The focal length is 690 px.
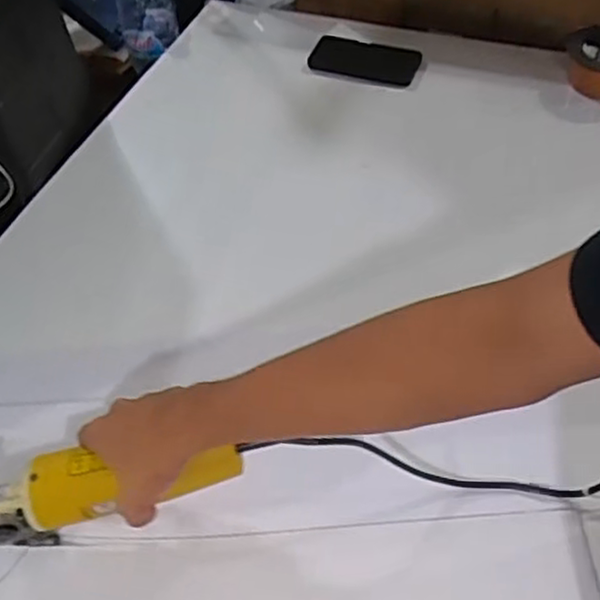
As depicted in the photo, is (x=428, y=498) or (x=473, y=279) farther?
(x=473, y=279)

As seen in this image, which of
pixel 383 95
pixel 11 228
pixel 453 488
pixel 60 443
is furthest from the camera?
pixel 383 95

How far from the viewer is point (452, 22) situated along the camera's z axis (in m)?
1.004

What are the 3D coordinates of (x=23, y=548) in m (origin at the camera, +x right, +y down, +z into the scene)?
(-0.239, 0.215, 0.631)

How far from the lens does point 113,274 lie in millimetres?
965

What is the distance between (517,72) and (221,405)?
28.57 inches

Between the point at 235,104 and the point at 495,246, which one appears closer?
the point at 495,246

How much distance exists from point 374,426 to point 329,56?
73.5 cm

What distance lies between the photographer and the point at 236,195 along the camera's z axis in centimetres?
103.0

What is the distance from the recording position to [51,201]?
93.0cm

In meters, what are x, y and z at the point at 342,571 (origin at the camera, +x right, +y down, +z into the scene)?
(0.037, 0.229, 0.598)

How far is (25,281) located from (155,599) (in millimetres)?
461

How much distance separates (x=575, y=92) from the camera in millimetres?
932

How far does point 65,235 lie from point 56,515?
0.458 m

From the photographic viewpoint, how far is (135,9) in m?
1.149

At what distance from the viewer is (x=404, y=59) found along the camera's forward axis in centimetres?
101.0

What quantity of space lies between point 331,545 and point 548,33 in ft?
2.631

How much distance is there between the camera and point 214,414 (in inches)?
19.58

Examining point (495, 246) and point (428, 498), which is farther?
point (495, 246)

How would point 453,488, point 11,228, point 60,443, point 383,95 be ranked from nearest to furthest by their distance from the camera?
point 453,488, point 60,443, point 11,228, point 383,95

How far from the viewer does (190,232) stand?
1.016 m

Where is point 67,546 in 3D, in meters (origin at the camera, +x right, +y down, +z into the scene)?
(-0.201, 0.215, 0.633)

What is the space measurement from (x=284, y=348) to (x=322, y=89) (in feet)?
1.547
